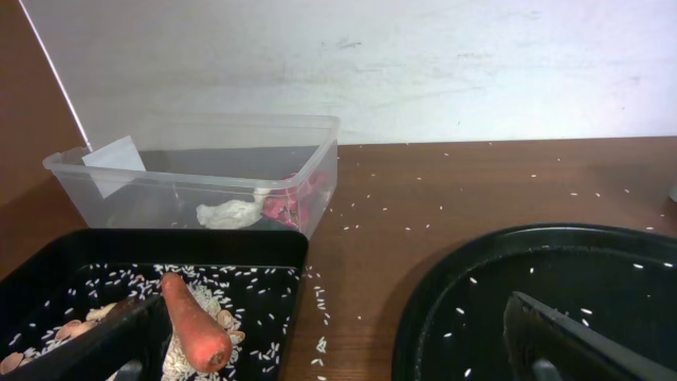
With respect to the fingers, the carrot at (196, 324) is located on the left.
In the end effector frame, the vertical misalignment between the approach axis and the carrot at (196, 324) is 12.3 cm down.
Projected onto the approach axis, the distance from the fingertips to the carrot at (196, 324) comes to 10.9 cm.
